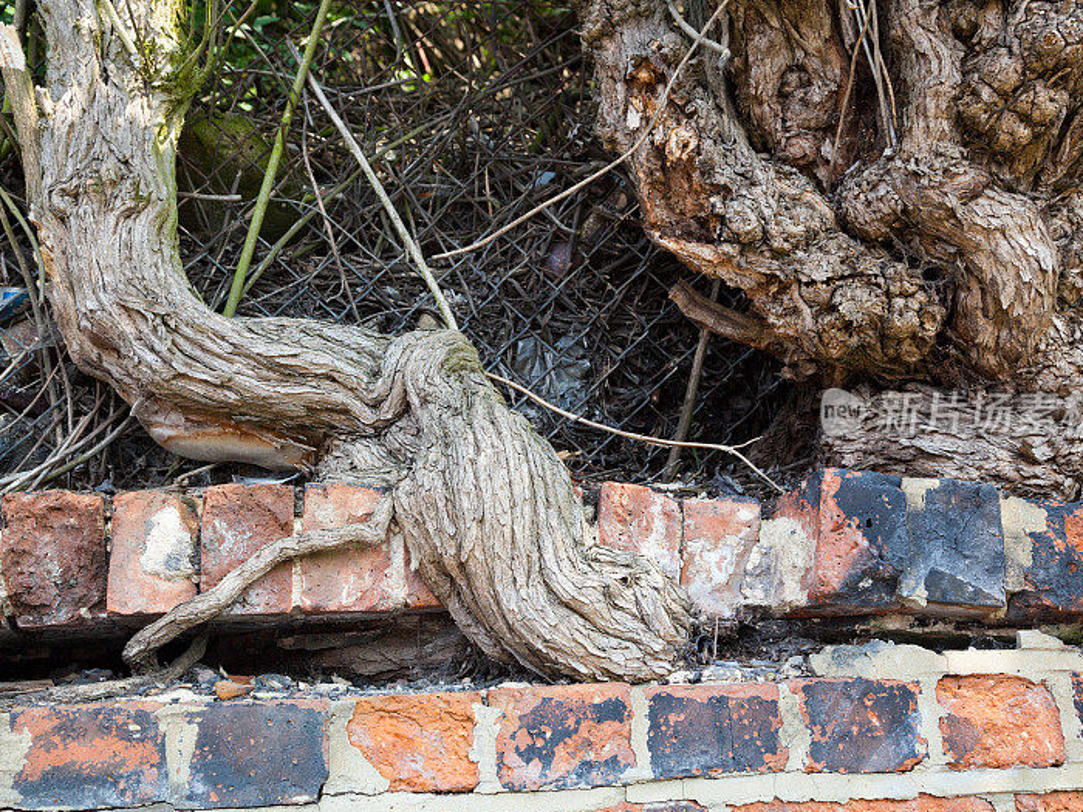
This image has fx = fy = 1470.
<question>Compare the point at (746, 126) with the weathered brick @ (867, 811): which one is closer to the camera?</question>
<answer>the weathered brick @ (867, 811)</answer>
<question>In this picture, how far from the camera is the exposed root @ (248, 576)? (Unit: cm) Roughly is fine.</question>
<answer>126 centimeters</answer>
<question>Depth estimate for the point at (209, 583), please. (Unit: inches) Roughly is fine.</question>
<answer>50 inches</answer>
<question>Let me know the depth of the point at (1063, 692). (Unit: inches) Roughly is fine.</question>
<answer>50 inches</answer>
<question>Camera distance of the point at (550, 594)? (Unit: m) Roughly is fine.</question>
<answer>1.24 meters</answer>
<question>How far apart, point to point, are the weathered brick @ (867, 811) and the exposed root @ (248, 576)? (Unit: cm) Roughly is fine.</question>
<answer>55 centimeters</answer>
